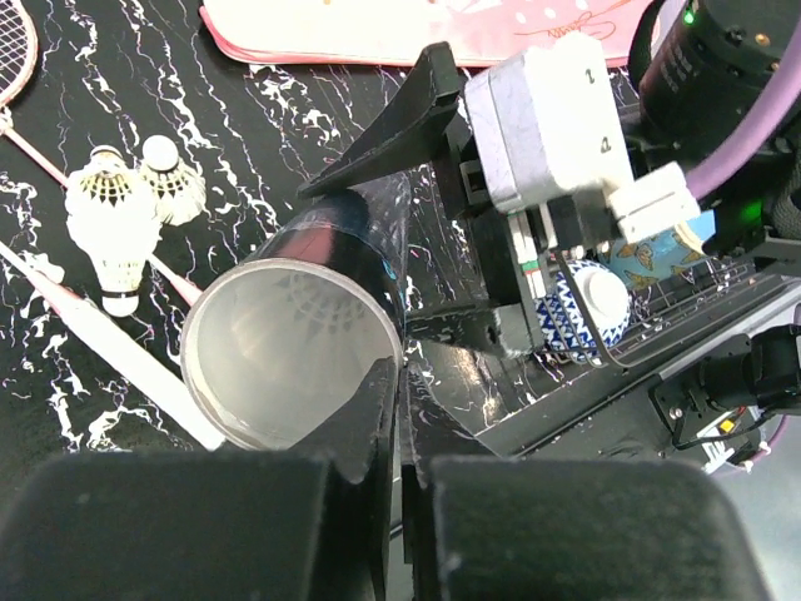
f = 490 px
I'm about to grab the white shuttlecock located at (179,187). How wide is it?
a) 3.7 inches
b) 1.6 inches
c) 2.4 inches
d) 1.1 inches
b)
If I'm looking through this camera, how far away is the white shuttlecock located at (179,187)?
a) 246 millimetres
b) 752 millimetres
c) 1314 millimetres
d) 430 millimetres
d)
